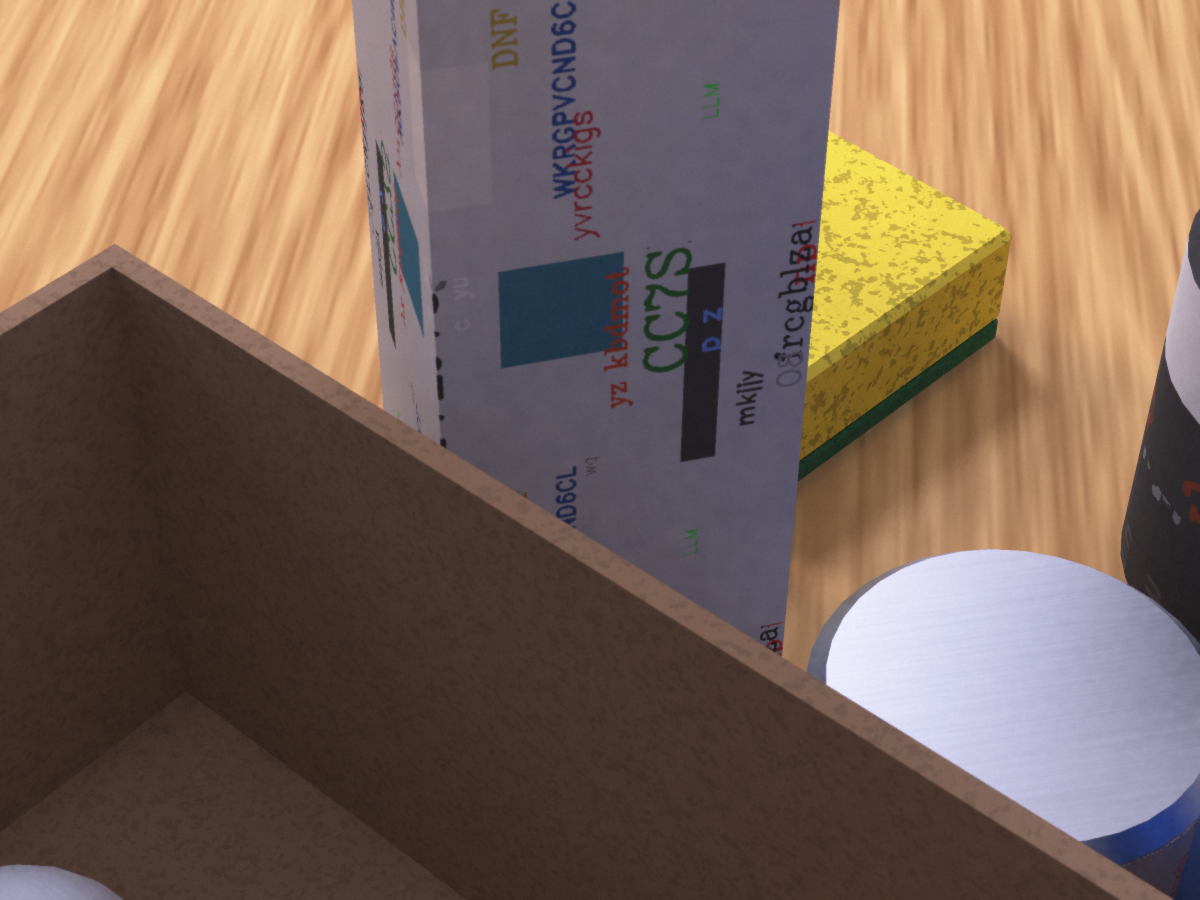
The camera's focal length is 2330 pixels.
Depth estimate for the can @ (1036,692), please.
Approximately 46.3 cm.
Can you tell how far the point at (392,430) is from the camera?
Approximately 39.2 cm.
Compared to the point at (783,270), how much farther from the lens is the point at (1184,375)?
Approximately 7.1 cm.
